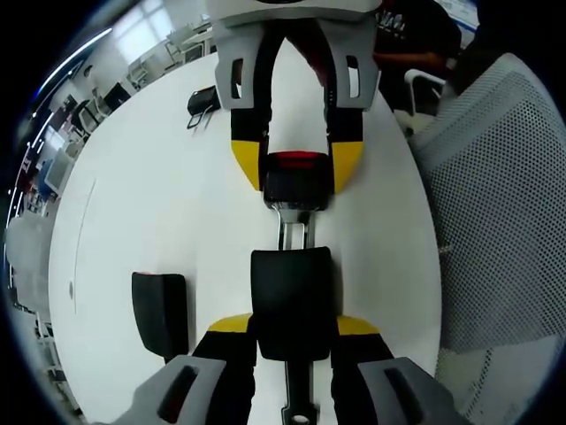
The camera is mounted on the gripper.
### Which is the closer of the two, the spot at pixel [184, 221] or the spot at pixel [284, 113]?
spot at pixel [184, 221]

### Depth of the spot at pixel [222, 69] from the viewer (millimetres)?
80

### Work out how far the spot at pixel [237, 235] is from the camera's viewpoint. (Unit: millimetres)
145

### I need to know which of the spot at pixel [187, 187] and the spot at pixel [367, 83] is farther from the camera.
spot at pixel [187, 187]

